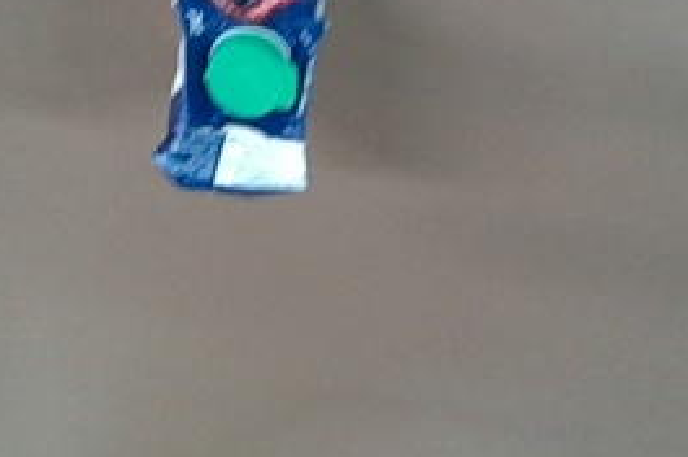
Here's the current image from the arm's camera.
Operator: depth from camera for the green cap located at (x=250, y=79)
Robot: The camera is 38.5 cm from the green cap located at (x=250, y=79).
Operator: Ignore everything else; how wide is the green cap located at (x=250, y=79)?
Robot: About 3.6 cm, judging by the image.
